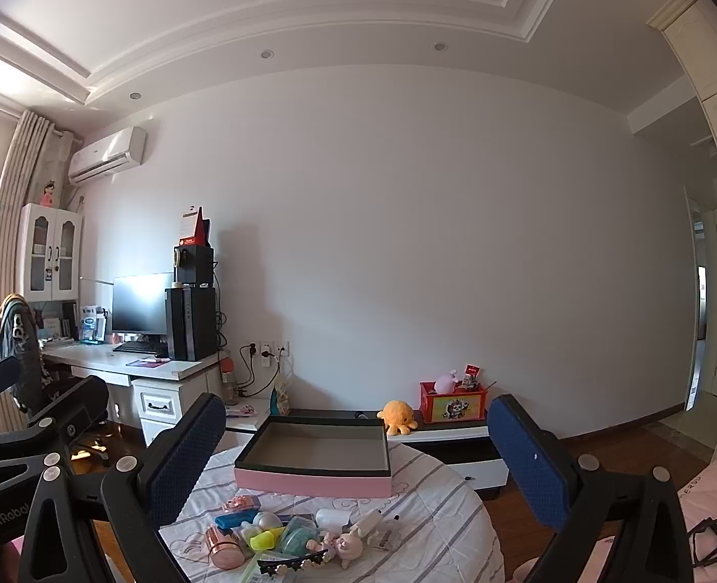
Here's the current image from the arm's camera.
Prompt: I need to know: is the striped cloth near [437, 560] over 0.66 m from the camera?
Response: no

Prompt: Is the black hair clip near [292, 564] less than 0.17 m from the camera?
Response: no

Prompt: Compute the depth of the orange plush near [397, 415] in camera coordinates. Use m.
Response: Close to 1.39 m.

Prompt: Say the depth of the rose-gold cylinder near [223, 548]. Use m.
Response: Close to 0.27 m.

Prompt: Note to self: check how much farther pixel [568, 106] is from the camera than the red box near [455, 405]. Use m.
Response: Depth difference is 0.25 m.

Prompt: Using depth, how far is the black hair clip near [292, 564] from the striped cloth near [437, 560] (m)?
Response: My estimate is 0.19 m.

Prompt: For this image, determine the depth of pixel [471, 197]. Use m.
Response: I'd say 1.73 m.

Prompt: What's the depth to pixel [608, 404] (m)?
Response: Depth: 1.64 m.

